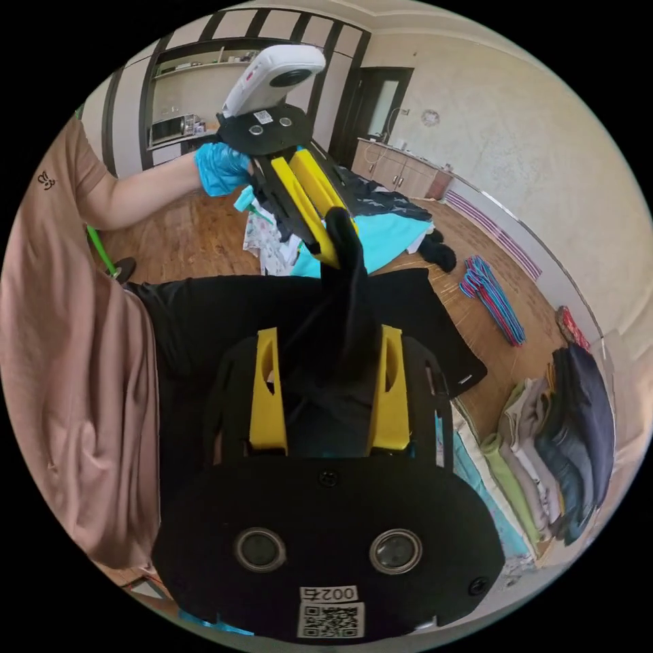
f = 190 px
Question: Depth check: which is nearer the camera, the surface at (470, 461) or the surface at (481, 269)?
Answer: Should be the surface at (470, 461).

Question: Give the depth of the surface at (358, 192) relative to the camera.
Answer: 0.77 meters from the camera.

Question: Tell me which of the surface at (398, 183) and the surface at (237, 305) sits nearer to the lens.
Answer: It looks like the surface at (237, 305) is nearer.

